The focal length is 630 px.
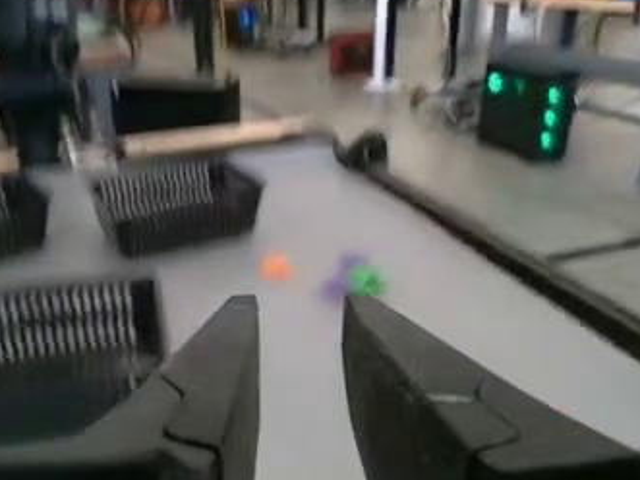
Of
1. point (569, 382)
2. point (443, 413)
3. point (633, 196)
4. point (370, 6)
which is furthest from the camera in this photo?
point (370, 6)

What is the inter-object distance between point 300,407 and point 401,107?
4245 mm

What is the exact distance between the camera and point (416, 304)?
19.42 inches

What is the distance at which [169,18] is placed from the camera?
4.189m

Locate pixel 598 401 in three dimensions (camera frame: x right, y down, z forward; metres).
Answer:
(0.162, 0.095, 0.396)

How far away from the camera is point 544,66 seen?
3.337 meters

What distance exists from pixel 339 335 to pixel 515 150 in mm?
3298

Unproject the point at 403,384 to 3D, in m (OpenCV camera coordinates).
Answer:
(0.010, 0.018, 0.079)

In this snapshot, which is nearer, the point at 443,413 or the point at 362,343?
the point at 443,413

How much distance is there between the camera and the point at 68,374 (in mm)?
392

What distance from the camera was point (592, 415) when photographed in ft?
1.259

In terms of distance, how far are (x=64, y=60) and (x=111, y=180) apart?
161mm

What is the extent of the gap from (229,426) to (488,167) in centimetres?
346.6

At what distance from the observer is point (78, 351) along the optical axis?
16.22 inches

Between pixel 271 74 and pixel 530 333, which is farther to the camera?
pixel 271 74

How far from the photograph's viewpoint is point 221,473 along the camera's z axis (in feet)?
0.187

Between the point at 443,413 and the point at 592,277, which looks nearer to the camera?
the point at 443,413

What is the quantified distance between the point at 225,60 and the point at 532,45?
2.110 meters

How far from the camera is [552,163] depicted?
3.454 metres

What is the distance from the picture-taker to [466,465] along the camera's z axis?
0.064 meters

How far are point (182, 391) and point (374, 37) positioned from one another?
15.931ft

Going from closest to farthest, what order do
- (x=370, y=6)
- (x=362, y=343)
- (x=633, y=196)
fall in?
1. (x=362, y=343)
2. (x=633, y=196)
3. (x=370, y=6)

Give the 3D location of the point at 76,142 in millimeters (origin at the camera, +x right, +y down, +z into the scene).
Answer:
(-292, -117, 716)
